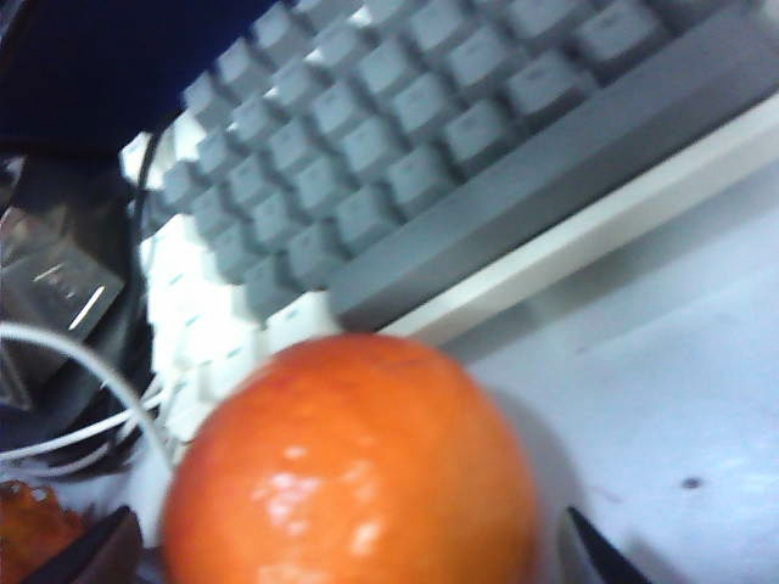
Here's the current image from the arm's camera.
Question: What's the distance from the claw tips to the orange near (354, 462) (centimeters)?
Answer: 1.7

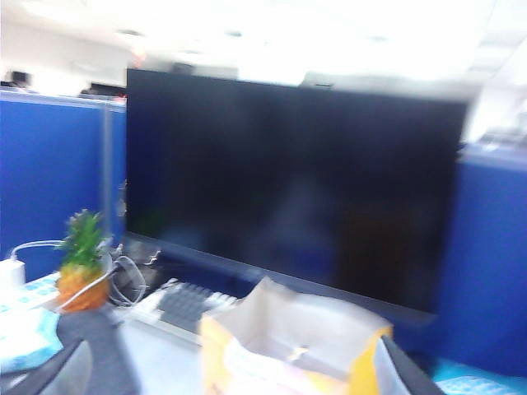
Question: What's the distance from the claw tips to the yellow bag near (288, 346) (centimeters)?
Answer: 34.4

